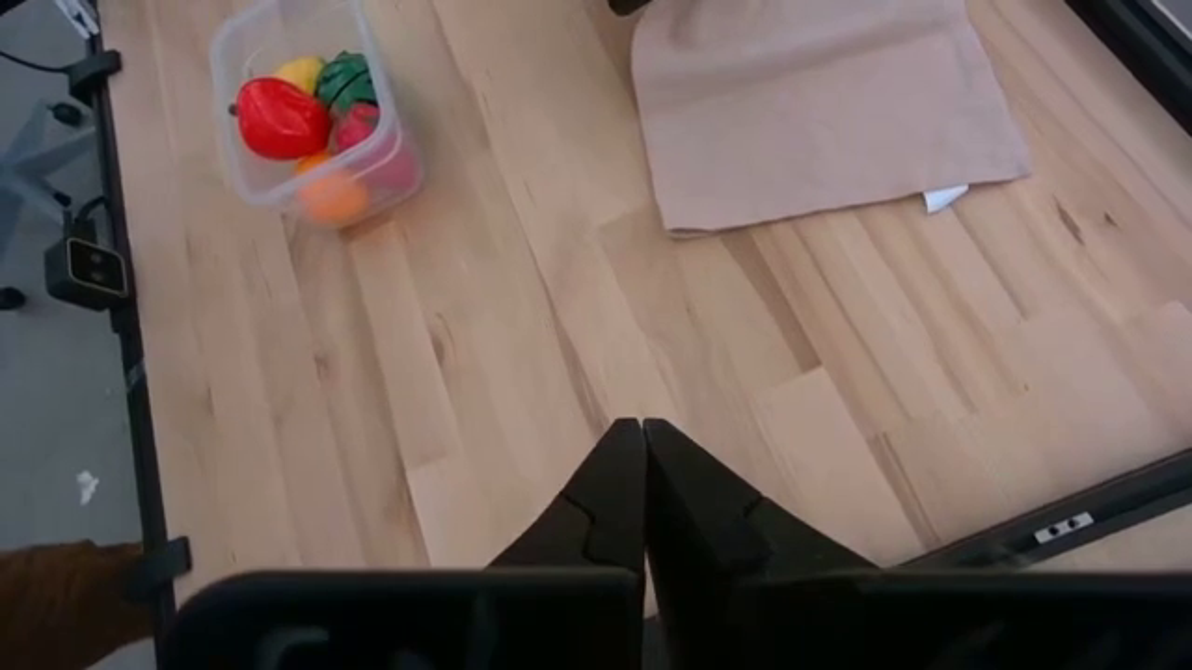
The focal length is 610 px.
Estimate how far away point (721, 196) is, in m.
0.407
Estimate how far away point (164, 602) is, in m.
0.427
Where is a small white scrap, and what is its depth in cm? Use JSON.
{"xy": [945, 196], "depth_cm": 37.5}
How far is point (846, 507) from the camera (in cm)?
34.9
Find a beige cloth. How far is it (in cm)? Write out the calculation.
Position in the image: (822, 103)
Opposite edges: (644, 123), (987, 63)
Size in the image = sqrt((987 - 644)**2 + (123 - 63)**2) = 348 px
Real size ~ 22.7 cm
Depth = focal length * real size / size in the image = 610 * 22.7 / 348 = 39.8 cm
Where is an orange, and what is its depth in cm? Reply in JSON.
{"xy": [332, 196], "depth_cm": 42.3}
